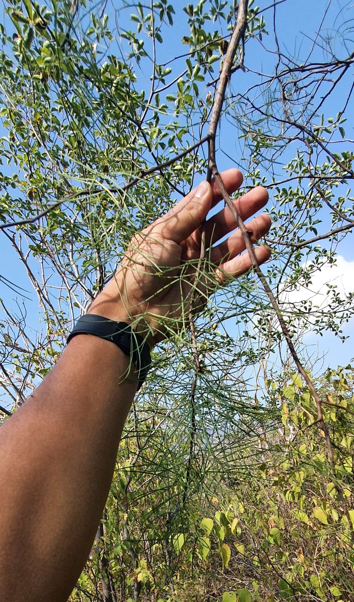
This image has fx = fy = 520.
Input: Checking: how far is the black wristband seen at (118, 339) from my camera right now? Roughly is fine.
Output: 41 cm
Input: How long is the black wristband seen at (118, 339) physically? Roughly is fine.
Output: 7 cm
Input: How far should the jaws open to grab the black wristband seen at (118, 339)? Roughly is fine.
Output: 2 cm
